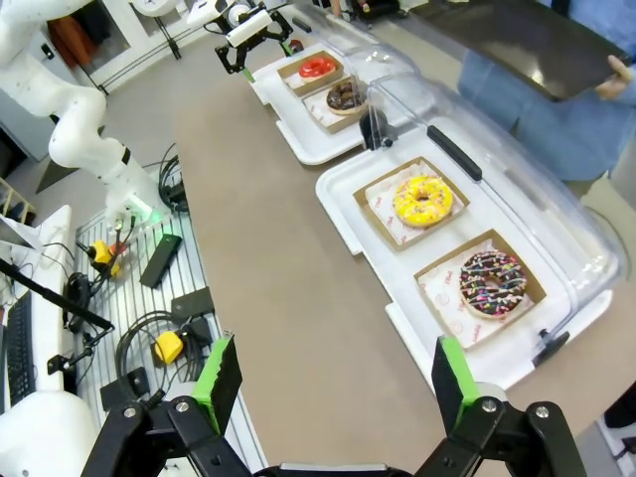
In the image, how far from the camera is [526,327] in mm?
423

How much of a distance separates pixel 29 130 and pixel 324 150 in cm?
445.5

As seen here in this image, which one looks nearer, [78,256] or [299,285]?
[299,285]

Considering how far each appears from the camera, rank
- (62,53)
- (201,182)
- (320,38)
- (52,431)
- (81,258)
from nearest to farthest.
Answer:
1. (52,431)
2. (320,38)
3. (201,182)
4. (81,258)
5. (62,53)

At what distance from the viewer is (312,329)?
520mm

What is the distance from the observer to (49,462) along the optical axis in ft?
0.805

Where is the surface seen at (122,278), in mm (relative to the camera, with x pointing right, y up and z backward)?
(-537, -87, -884)

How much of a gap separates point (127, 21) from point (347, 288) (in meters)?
4.295

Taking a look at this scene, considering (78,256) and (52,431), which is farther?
(78,256)

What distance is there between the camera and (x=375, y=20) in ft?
8.685

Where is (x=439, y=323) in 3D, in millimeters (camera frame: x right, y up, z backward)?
(164, -104, -464)

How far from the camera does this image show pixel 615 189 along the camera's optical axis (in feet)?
4.243

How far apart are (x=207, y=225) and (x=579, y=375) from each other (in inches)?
27.10

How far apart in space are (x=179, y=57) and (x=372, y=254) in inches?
154.68

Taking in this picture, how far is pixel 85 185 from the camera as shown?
2603 mm

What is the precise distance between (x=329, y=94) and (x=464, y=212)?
0.413 metres

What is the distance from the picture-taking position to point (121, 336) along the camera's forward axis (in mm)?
740

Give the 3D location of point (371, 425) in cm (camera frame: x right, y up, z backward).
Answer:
(6.8, -23.2, -42.5)

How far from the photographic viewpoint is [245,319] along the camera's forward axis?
1.826 ft

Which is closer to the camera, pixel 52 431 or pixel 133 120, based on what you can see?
pixel 52 431

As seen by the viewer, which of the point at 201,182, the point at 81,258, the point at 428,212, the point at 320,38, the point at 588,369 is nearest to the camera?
the point at 588,369

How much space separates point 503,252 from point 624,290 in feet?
0.736

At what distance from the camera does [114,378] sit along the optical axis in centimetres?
72.3
